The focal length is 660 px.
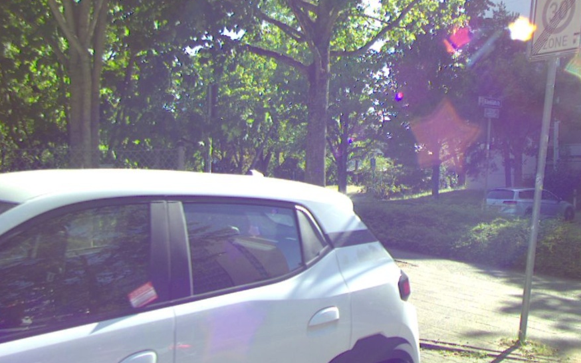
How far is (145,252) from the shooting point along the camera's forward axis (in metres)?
3.61

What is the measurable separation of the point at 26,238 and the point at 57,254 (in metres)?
0.98

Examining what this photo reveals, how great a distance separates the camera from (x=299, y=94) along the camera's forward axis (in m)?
37.7

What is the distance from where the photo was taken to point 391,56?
39.5 m

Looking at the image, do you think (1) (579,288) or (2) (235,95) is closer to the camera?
(1) (579,288)

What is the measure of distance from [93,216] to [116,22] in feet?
18.3

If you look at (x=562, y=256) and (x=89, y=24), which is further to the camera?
(x=562, y=256)

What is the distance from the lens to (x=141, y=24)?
7.18 m

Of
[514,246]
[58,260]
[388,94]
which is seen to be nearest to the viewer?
[58,260]

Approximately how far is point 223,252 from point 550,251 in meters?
8.31

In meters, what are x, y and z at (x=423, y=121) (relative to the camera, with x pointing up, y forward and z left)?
(3.45, 39.65, -7.98)

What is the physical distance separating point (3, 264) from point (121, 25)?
4834 mm

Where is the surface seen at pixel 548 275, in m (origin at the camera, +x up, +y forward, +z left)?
(-1.36, 9.93, -3.88)

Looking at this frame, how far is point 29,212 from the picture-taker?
2.21 meters

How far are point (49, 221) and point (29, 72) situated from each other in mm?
5054

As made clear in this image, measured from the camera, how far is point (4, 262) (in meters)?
3.18

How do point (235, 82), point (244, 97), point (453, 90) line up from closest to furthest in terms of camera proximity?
1. point (453, 90)
2. point (244, 97)
3. point (235, 82)

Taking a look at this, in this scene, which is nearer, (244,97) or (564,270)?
(564,270)

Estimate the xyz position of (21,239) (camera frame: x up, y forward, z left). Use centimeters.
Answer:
(-18, 210, 85)

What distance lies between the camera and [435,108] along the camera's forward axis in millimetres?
39688

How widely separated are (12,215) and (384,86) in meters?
34.0

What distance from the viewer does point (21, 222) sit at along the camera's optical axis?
2.18m

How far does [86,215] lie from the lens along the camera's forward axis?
7.47 ft
